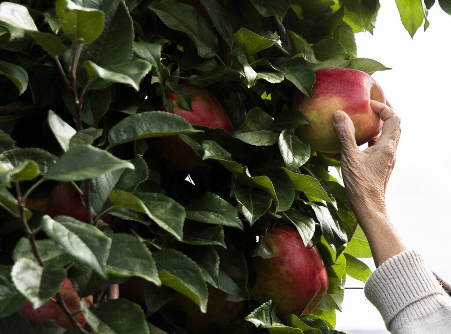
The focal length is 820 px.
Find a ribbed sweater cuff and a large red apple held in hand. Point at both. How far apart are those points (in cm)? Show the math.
Ribbed sweater cuff: at (401, 285), depth ≈ 85.1 cm
Large red apple held in hand: at (334, 99), depth ≈ 85.2 cm
Gap across the image ≈ 20.6 cm
Depth gap = 85.2 - 85.1 = 0.1 cm
Distance = sqrt(gap across the image^2 + depth gap^2) = sqrt(20.6^2 + 0.1^2) = 20.6 cm
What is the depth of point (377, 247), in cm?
88.1
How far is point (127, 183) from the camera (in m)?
0.66
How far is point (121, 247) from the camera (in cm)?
60.2
